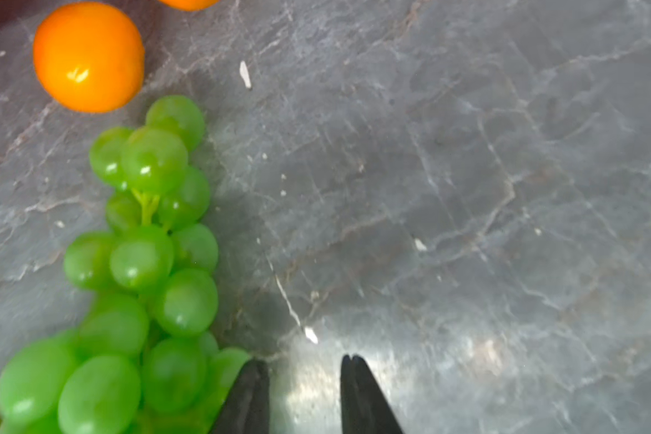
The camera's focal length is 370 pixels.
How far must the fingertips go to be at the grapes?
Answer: 5.3 centimetres
